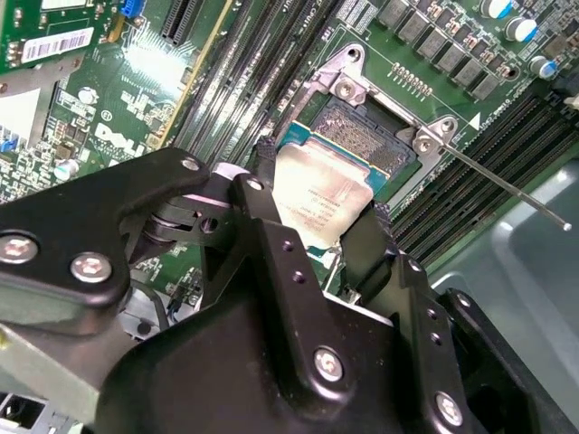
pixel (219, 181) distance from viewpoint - 11 cm.
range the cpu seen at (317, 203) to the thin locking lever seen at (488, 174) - 7 cm.
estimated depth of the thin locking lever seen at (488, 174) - 14 cm.
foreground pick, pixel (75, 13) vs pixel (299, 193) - Pixel (75, 13).
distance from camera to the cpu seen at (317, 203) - 15 cm.
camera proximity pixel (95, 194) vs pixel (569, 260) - Pixel (95, 194).
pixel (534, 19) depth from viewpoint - 14 cm.
